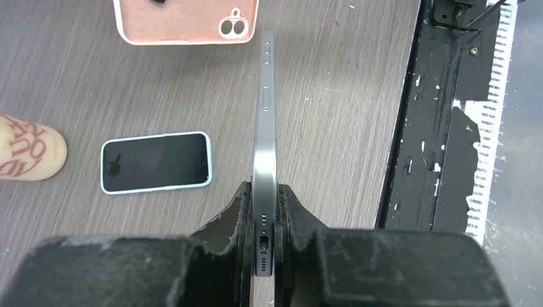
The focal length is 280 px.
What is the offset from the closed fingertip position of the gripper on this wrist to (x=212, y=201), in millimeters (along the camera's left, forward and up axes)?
(77, 228, -46)

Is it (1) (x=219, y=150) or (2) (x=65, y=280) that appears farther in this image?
(1) (x=219, y=150)

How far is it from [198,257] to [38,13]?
0.570 meters

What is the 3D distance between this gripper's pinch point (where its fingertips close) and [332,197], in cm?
24.4

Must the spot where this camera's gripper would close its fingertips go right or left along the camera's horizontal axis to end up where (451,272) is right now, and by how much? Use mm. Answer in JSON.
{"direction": "right", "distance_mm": 24}

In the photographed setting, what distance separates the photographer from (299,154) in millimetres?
383

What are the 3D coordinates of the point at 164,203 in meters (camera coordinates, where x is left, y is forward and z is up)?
(0.147, 0.379, -0.068)

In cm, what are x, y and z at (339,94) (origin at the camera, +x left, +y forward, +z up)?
(-9.7, 39.3, 8.5)

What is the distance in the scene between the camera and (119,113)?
39.8cm

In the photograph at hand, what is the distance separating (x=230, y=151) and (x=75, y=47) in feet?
0.946

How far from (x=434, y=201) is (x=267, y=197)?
357 mm

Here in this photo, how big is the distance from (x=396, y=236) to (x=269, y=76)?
0.105m

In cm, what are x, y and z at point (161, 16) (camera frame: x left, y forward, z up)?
(11.3, 28.3, 14.1)

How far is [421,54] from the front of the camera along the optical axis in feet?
1.302

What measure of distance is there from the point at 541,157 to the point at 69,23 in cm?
70.6

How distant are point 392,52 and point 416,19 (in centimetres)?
6.6

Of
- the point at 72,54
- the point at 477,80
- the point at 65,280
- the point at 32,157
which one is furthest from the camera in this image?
the point at 72,54

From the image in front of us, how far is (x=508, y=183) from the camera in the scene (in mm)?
366

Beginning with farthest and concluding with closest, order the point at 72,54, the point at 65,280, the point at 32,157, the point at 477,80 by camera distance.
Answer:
the point at 72,54 → the point at 477,80 → the point at 32,157 → the point at 65,280

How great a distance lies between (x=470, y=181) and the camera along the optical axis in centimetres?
36.8

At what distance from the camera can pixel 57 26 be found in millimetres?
419

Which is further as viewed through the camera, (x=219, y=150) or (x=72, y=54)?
(x=72, y=54)

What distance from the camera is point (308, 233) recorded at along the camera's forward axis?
80 millimetres

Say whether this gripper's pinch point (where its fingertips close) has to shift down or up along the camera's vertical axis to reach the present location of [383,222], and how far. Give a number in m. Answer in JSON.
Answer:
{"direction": "down", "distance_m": 0.074}

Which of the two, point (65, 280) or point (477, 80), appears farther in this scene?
point (477, 80)

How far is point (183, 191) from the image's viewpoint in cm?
38.0

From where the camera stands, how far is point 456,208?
1.194 ft
